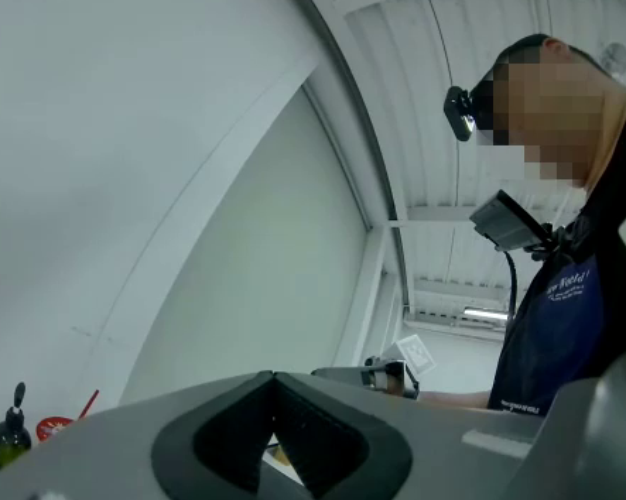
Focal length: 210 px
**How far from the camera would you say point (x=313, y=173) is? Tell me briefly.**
The z-distance from the camera to point (x=313, y=173) is 48.5 in.

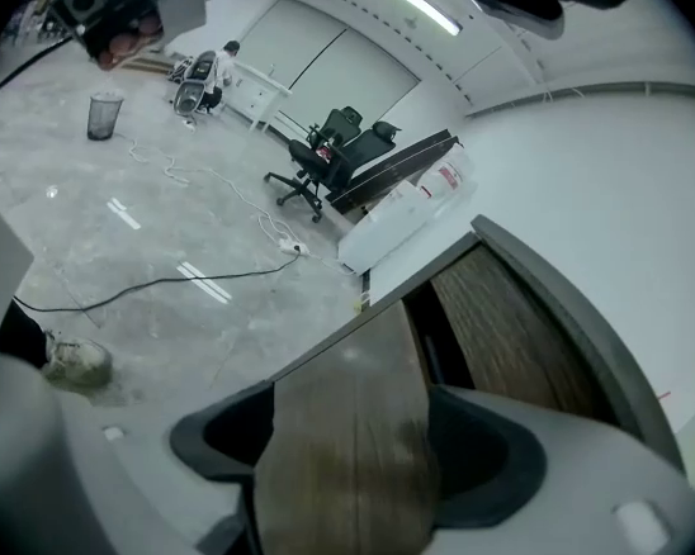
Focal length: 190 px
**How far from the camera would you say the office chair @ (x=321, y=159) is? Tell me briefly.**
The z-distance from the camera to the office chair @ (x=321, y=159) is 61.4 in.

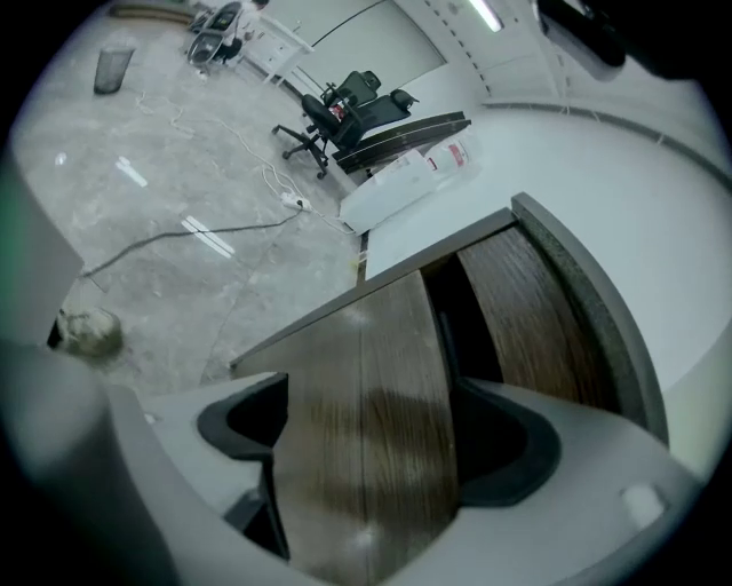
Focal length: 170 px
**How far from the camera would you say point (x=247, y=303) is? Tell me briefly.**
The z-distance from the camera to point (x=247, y=303) is 24.6 in.

